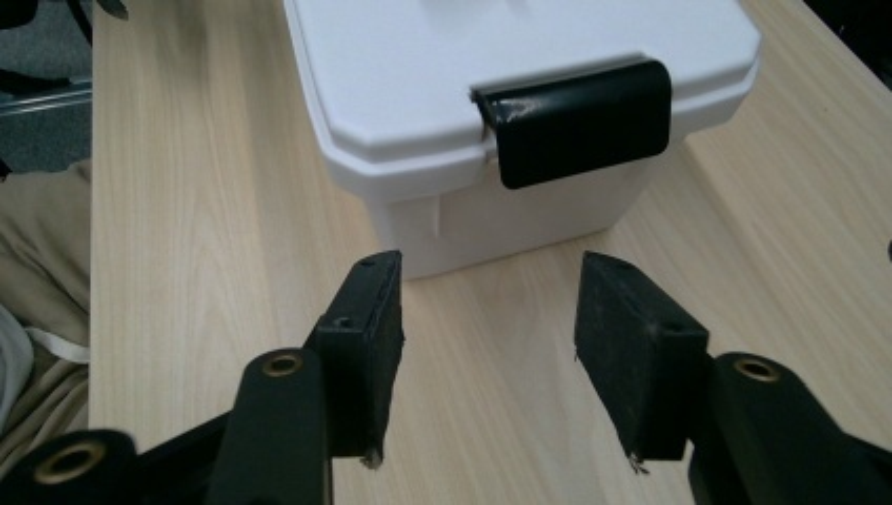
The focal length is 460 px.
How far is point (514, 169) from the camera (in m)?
0.158
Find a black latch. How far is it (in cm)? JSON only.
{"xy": [577, 118], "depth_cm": 15.6}
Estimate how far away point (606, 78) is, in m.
0.158
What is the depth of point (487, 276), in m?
0.289
